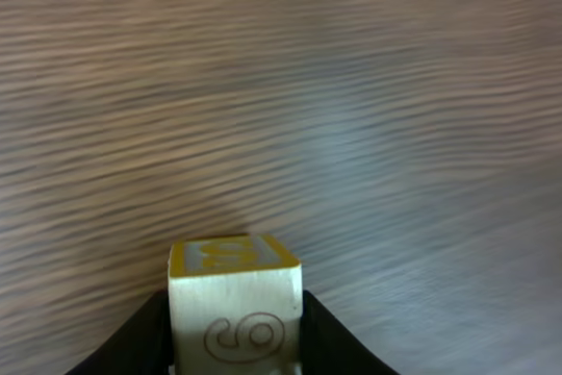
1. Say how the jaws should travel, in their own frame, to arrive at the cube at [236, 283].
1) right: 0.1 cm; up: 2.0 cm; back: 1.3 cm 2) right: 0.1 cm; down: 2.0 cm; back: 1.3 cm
1) right: 0.1 cm; up: 2.0 cm; back: 1.3 cm
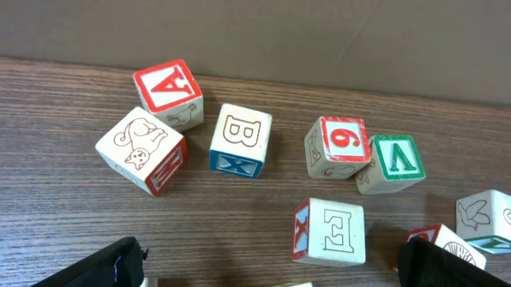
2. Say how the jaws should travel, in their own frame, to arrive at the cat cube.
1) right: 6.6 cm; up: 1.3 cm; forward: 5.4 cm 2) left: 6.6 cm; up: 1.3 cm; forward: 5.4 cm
2) left: 6.6 cm; up: 1.3 cm; forward: 5.4 cm
